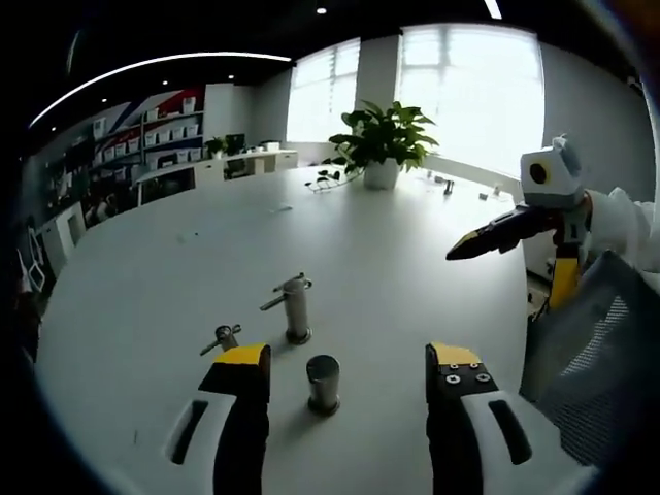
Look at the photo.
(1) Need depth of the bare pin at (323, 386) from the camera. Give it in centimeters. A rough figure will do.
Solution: 11
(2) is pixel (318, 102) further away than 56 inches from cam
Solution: yes
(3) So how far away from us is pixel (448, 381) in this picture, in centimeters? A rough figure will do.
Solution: 7
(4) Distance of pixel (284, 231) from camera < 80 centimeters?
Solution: yes
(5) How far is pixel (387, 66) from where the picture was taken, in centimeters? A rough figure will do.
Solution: 202
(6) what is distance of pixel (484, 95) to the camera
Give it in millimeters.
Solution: 1516
